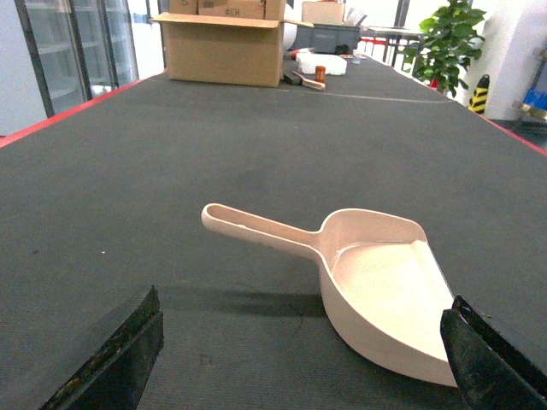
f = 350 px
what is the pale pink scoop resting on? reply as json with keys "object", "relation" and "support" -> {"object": "pale pink scoop", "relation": "on", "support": "dark table surface"}
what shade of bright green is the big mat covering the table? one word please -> black
how far between the surface at (66, 179) and the spot at (376, 273)
Use cm. -> Approximately 57.0cm.
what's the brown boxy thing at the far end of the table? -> a cardboard box
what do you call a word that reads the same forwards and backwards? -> it's called a palindrome.
